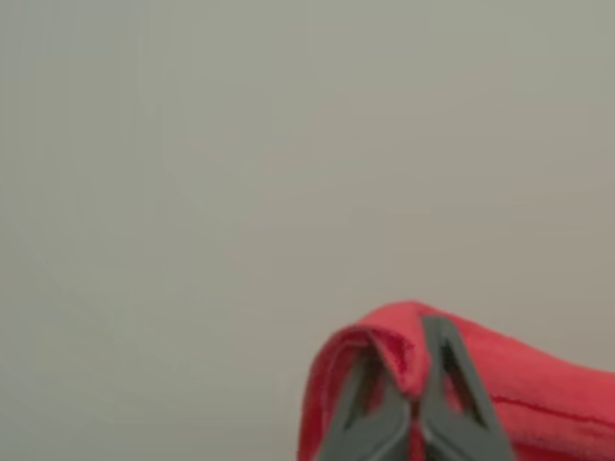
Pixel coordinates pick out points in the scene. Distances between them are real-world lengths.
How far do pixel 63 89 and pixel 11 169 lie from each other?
0.140 ft

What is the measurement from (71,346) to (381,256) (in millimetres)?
157

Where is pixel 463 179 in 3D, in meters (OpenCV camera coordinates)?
(0.077, -0.025, 0.297)

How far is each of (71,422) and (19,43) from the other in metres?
0.181

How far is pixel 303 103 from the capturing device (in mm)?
285

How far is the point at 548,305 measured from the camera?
31.9 cm

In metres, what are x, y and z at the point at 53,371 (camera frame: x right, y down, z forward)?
(-0.123, 0.070, 0.322)

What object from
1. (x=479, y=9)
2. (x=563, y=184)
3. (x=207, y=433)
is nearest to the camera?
(x=479, y=9)

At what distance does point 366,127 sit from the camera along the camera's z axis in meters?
0.288

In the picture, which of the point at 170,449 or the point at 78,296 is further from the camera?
the point at 170,449

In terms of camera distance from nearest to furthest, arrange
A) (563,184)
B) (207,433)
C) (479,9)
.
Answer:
(479,9) → (563,184) → (207,433)

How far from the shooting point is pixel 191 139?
28.9 centimetres

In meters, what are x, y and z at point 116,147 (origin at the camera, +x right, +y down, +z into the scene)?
(-0.081, -0.035, 0.290)

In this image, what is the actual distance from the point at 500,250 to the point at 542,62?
95mm

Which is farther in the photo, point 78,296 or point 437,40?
point 78,296

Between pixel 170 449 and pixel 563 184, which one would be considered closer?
pixel 563 184

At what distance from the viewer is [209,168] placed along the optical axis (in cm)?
29.3

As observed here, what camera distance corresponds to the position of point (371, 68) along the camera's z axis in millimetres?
281

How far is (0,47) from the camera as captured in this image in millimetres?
277

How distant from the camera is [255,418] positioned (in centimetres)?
33.4

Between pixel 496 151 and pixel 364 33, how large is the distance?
83mm

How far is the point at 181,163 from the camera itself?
11.51 inches

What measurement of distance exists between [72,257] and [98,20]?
0.105 meters
